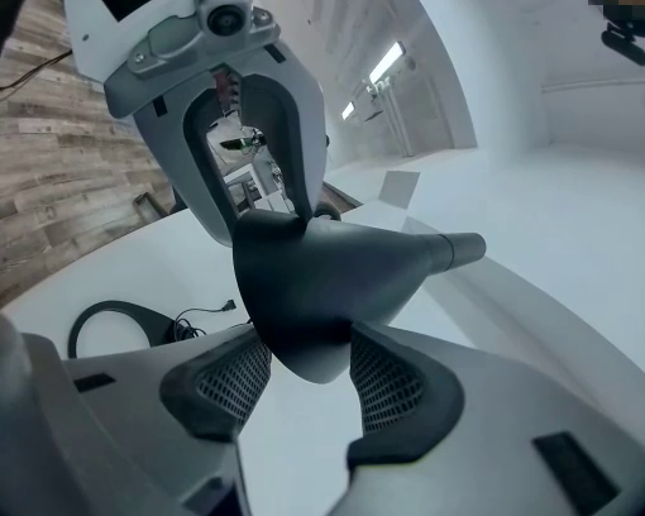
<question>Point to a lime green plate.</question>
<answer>Can't see any lime green plate.</answer>
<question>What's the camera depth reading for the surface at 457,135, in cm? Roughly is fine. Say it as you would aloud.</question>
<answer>Ninety-seven centimetres.</answer>
